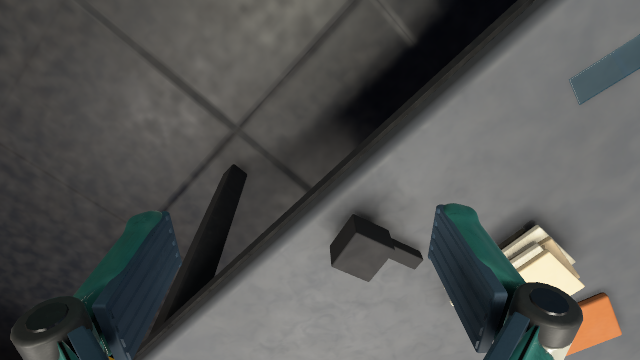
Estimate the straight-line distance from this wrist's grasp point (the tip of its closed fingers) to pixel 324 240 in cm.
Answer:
32.2

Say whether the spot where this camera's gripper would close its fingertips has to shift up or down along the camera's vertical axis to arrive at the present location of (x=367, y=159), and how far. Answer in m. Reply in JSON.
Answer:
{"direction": "up", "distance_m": 0.044}

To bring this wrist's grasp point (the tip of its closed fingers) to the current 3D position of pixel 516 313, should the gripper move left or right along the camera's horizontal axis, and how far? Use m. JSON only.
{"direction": "right", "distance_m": 0.053}

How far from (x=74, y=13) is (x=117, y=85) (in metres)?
0.220

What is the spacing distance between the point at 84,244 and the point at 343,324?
133.3 cm

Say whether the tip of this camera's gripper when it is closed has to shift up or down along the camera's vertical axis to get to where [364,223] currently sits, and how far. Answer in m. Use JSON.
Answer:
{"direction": "down", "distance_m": 0.030}

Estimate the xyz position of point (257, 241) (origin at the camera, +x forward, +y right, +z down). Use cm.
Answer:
(51.6, -9.1, 9.0)

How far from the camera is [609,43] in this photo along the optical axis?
34.8 cm

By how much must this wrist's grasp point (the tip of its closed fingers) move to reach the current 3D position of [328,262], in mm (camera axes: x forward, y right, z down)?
(335, 17, 89)

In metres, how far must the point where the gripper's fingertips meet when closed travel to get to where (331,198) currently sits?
0.295

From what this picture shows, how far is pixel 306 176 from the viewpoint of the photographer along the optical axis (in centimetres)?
131.0

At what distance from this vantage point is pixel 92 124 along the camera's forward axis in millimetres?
1192

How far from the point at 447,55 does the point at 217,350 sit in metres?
1.039

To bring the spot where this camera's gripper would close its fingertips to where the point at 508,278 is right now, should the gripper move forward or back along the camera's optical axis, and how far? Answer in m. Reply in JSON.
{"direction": "back", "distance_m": 0.039}

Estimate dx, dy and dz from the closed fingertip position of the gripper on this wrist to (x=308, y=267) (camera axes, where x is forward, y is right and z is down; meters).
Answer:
(0.338, -0.010, 0.097)

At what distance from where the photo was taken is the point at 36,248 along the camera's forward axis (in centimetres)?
142.7

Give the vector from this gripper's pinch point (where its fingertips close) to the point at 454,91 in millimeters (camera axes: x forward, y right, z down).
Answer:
(236, 147, -113)

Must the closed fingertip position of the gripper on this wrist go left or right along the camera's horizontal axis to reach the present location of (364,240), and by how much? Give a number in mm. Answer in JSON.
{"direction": "right", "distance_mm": 54}

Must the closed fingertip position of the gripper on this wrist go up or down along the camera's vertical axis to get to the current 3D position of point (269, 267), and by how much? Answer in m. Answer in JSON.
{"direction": "down", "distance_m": 0.096}

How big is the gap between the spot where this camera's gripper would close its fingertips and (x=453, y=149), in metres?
0.310
